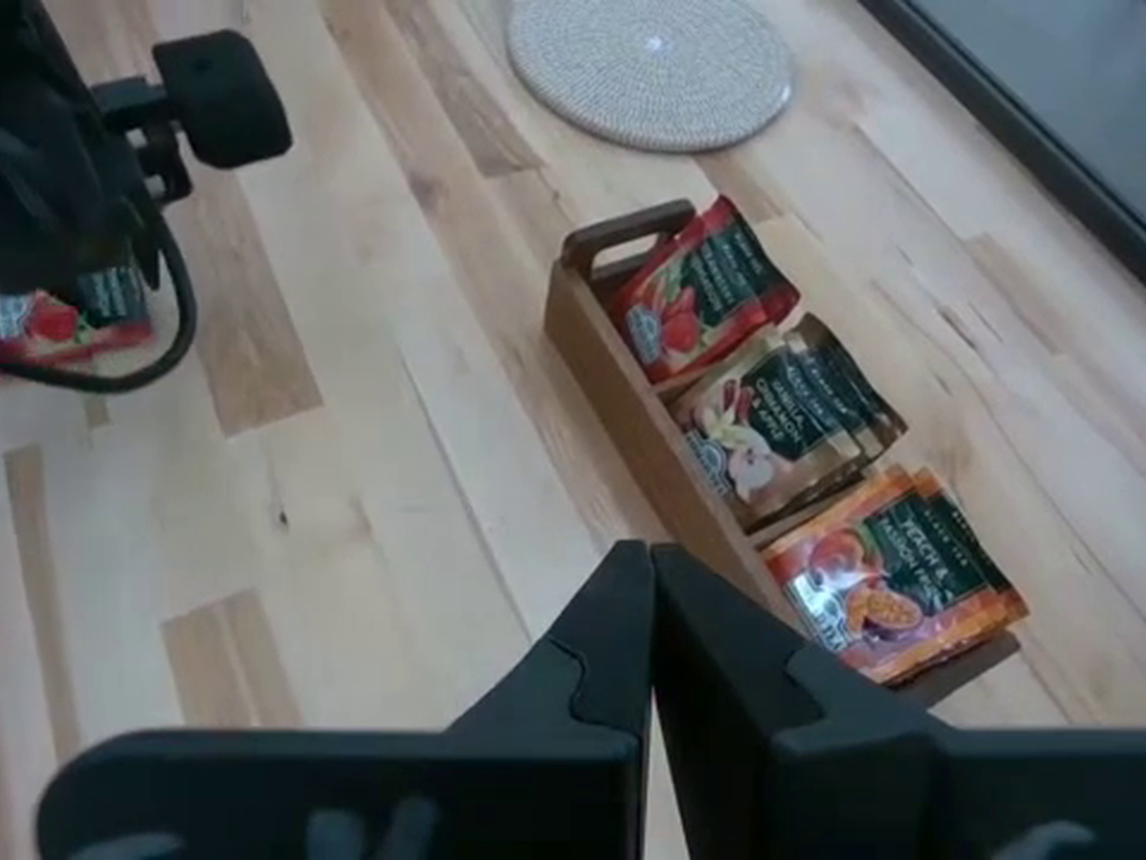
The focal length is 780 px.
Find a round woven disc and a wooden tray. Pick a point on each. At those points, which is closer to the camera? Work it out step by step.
Round woven disc: at (657, 72), depth ≈ 51.4 cm
Wooden tray: at (578, 326), depth ≈ 36.3 cm
Depths: 36.3 < 51.4
Closer to the camera: wooden tray
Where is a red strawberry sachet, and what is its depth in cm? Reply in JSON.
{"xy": [710, 290], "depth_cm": 34.9}
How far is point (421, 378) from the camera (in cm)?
37.9
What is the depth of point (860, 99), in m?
0.54
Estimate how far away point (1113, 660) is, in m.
0.35
